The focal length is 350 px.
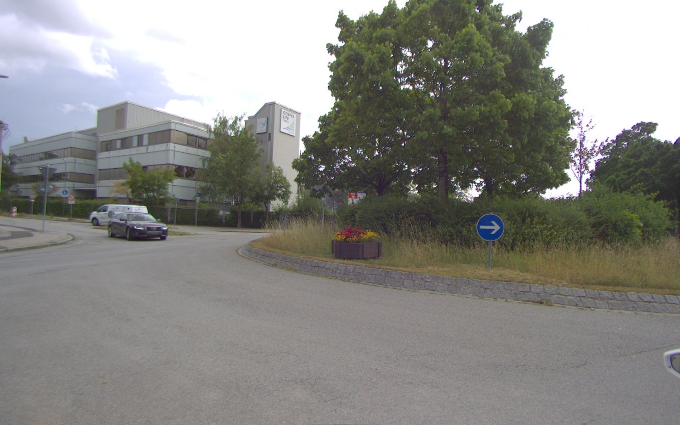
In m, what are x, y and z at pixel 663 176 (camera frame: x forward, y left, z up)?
(28.28, -26.07, 3.01)

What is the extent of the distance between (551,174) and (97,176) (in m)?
63.6

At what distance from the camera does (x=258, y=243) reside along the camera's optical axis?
11.3 metres

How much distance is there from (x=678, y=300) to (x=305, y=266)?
705cm

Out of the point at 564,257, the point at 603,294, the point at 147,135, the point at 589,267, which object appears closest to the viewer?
the point at 603,294

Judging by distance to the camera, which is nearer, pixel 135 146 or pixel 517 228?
pixel 517 228

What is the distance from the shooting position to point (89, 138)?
215 feet

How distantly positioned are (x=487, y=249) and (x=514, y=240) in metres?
1.00

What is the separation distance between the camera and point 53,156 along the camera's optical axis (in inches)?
2635

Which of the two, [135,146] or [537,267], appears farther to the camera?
[135,146]

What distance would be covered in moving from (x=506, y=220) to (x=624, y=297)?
14.6ft

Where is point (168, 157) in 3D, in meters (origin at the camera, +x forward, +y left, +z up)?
(45.40, 22.66, 7.27)

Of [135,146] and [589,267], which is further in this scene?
[135,146]

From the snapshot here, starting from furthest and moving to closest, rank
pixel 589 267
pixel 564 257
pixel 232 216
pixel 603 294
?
pixel 232 216 → pixel 564 257 → pixel 589 267 → pixel 603 294

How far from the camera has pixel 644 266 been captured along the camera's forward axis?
7549 millimetres

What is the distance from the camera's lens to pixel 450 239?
10616 mm

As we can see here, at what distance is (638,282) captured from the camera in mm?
6584

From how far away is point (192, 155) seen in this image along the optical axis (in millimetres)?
48165

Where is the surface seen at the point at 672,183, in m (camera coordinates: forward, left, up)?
(28.53, -26.95, 2.45)

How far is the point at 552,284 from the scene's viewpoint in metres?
6.23

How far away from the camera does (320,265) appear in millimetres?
8229

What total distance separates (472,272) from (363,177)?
12.6m

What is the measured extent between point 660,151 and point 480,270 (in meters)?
31.5
